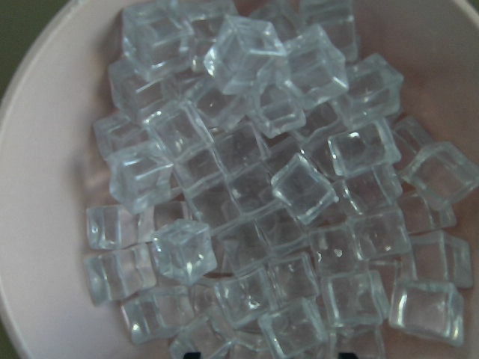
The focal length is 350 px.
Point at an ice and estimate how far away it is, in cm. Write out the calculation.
Location: (426, 307)
Edges: (425, 337), (433, 281)
Span in the image = sqrt((433 - 425)^2 + (337 - 281)^2) = 57 px
Actual span: about 2.4 cm
Depth = focal length * actual span / span in the image = 350 * 2.4 / 57 = 14.7 cm
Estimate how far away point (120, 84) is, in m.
0.157
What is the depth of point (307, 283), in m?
0.167
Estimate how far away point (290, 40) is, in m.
0.146
